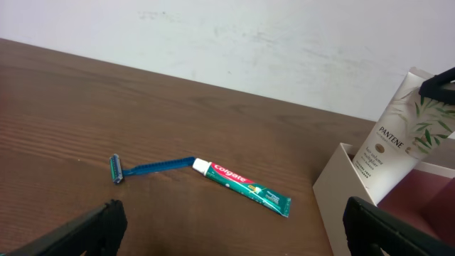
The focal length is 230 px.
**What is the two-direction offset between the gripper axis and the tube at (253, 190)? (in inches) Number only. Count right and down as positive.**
(+1.3, +5.6)

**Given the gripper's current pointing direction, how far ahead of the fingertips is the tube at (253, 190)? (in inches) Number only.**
6.8

